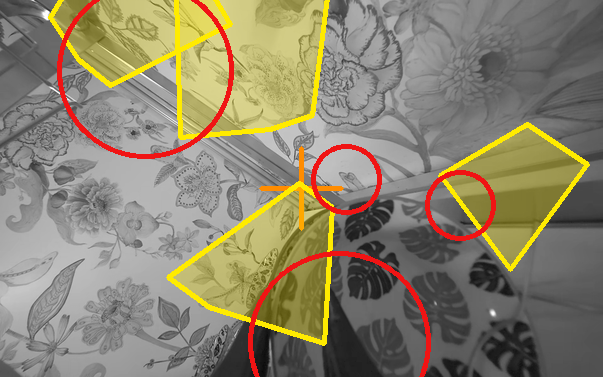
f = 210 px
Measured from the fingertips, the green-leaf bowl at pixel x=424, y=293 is 3.6 inches away.
